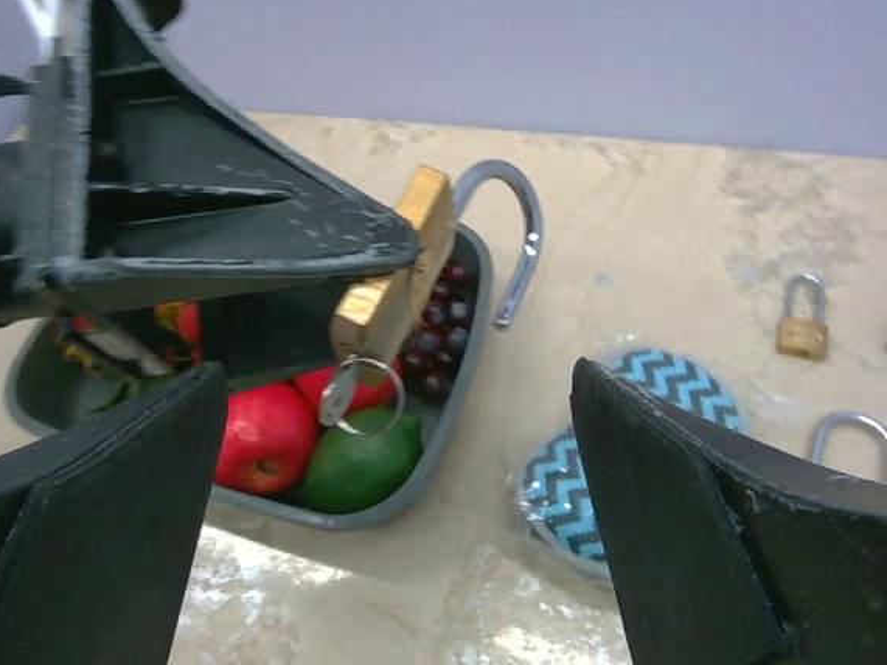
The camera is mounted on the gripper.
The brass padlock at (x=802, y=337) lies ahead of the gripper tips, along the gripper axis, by 173 millimeters.
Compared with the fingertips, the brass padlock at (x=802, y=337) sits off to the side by 285 millimeters to the right.
